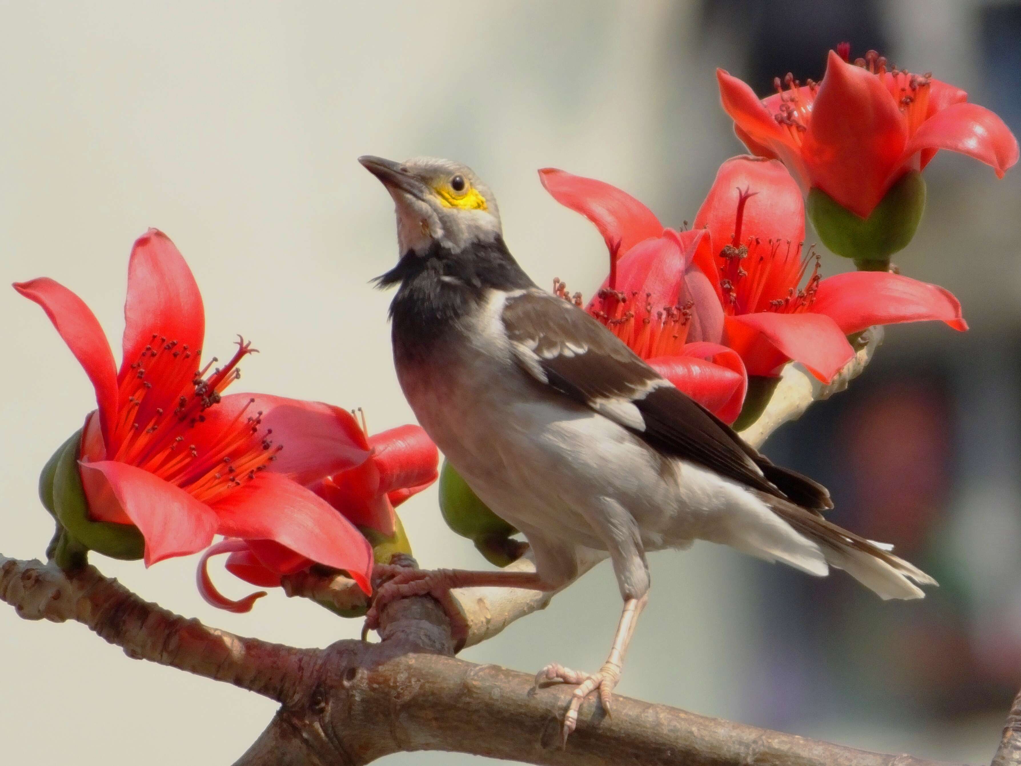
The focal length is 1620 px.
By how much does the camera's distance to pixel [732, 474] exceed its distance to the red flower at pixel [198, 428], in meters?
approximately 0.107m
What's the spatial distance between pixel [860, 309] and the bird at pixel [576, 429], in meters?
approximately 0.112m
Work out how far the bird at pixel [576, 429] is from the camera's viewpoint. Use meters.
approximately 0.598m
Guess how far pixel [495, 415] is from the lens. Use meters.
approximately 0.590m
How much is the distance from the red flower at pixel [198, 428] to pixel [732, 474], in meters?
approximately 0.221m
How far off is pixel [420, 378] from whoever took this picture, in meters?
approximately 0.597m
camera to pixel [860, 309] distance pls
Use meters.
approximately 0.585m
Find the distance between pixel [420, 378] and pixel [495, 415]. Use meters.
approximately 0.032m
